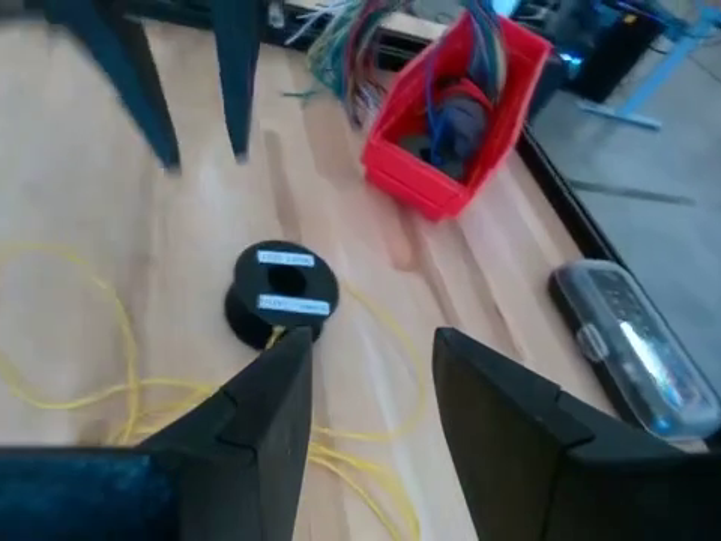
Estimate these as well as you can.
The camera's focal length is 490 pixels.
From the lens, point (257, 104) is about 19 inches away.
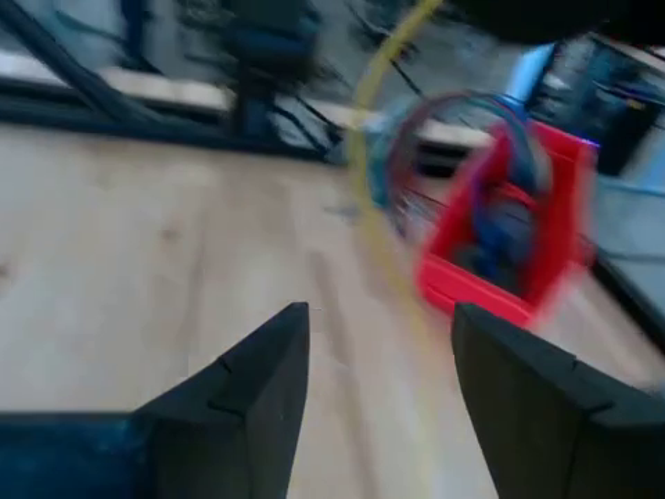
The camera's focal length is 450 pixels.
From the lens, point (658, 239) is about 98 inches away.
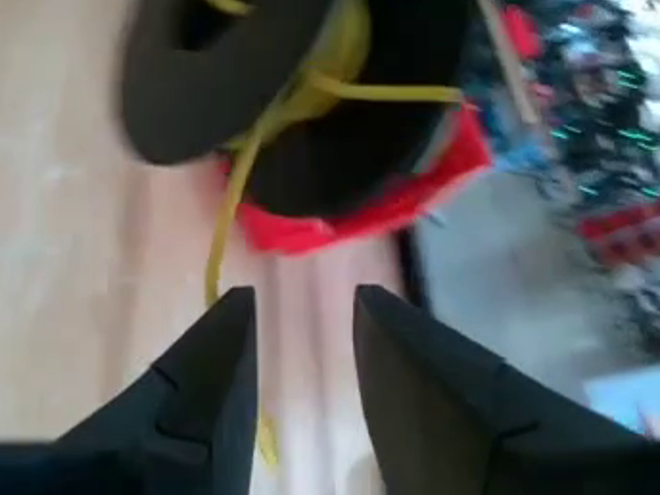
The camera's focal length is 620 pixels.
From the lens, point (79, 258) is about 10 inches away.
